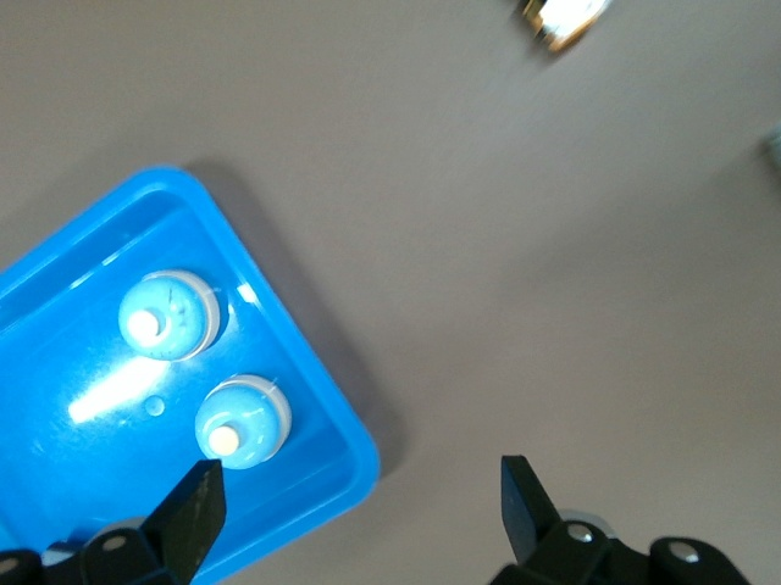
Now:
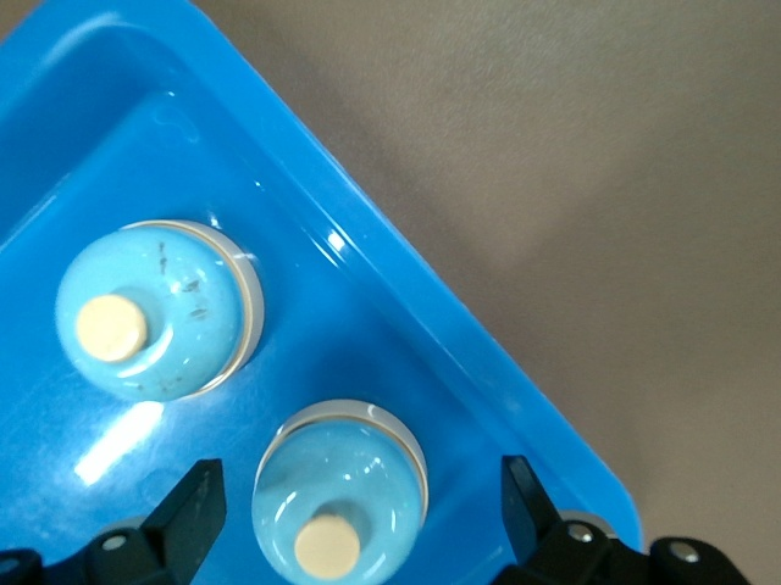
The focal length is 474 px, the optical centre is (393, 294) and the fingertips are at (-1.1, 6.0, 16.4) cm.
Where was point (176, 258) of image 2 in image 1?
[176, 297]
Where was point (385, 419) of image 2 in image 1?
[271, 389]
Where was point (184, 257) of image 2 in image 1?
[180, 296]
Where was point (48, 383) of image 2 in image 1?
[106, 340]
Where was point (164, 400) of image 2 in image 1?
[161, 359]
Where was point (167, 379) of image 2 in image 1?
[164, 352]
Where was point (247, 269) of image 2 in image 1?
[211, 299]
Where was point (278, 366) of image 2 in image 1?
[224, 351]
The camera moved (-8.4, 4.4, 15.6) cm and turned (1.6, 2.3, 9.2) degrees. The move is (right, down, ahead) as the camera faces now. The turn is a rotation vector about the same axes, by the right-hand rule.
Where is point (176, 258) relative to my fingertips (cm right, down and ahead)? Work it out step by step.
Same point in image 1: (176, 297)
Lens distortion: small
Without the rotation = (176, 297) rotated by (-1.6, -2.3, -9.2) degrees = (157, 347)
Shift in y = 347 − 258 = 89 px
Pixels from centre = 347 − 294 = 53 px
Depth = (focal length × move down − pixels from centre × move ahead) / shift = (474 × 4.4 − 53 × 15.6) / 89 = (2085.6 − 826.8) / 89 = 1258.8 / 89 = 14.1 cm
Right of the camera = (x − centre x) × depth / focal length = (176 − 393) × 14.1 / 474 = -6.5 cm
Down from the camera = (y − centre y) × depth / focal length = (258 − 294) × 14.1 / 474 = -1.1 cm
Offset = (right, down, depth) − fingertips = (-6.5, -1.1, 14.1) − (-1.1, 6.0, 16.4) = (-5.4, -7.1, -2.3) cm
Between the fingers? no
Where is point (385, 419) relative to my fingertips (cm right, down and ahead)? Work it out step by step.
Same point in image 1: (271, 389)
Lens distortion: small
Without the rotation = (271, 389) rotated by (-1.6, -2.3, -9.2) degrees = (268, 424)
Shift in x = 268 − 385 = -117 px
Pixels from centre = 268 − 393 = -125 px
Depth = (focal length × move right − pixels from centre × move ahead) / shift = (474 × (-8.4) − (-125) × 15.6) / (-117) = (-3981.6 − (-1950)) / (-117) = -2031.6 / (-117) = 17.4 cm
Right of the camera = (x − centre x) × depth / focal length = (385 − 393) × 17.4 / 474 = -0.3 cm
Down from the camera = (y − centre y) × depth / focal length = (419 − 294) × 17.4 / 474 = 4.6 cm
Offset = (right, down, depth) − fingertips = (-0.3, 4.6, 17.4) − (-1.1, 6.0, 16.4) = (0.8, -1.4, 1.0) cm
Between the fingers? maybe
